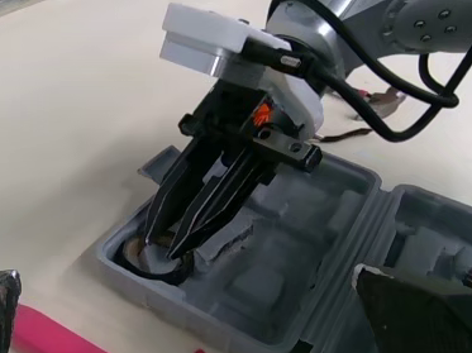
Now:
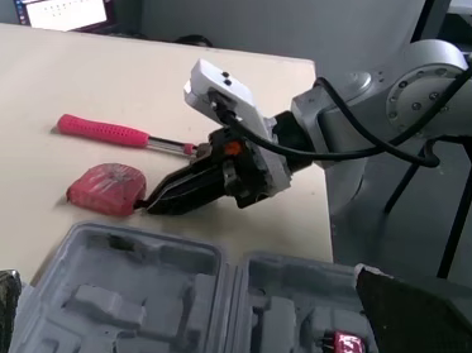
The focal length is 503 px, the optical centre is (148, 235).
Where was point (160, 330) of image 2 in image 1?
[297, 227]
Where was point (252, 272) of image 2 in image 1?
[404, 203]
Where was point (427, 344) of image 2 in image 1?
on the gripper
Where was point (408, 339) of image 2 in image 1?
on the gripper
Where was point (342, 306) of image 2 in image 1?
out of view
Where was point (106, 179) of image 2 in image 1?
hidden
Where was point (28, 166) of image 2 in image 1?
[202, 78]
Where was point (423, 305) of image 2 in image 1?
on the gripper
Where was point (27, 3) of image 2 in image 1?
out of view
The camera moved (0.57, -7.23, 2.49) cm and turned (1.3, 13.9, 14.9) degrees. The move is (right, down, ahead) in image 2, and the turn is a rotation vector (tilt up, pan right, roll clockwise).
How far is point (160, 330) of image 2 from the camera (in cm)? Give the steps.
Same point in image 1: (297, 227)
Lens distortion: small
Corrected for the turn = (297, 227) rotated by (-1.3, -13.9, -14.9) degrees = (167, 217)
Parallax in y = 217 − 330 = -113 px
Pixels from centre = 217 − 235 = -18 px
Depth = (focal length × move down − pixels from centre × move ahead) ÷ parallax = (503 × (-7.23) − (-18) × 2.49) ÷ (-113) = (-3636.69 − (-44.82)) ÷ (-113) = -3591.87 ÷ (-113) = 31.8 cm
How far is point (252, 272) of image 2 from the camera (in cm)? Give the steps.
Same point in image 1: (404, 203)
Lens distortion: small
Corrected for the turn = (404, 203) rotated by (-1.3, -13.9, -14.9) degrees = (252, 172)
Parallax in y = 172 − 272 = -100 px
Pixels from centre = 172 − 235 = -63 px
Depth = (focal length × move down − pixels from centre × move ahead) ÷ parallax = (503 × (-7.23) − (-63) × 2.49) ÷ (-100) = (-3636.69 − (-156.87)) ÷ (-100) = -3479.82 ÷ (-100) = 34.8 cm
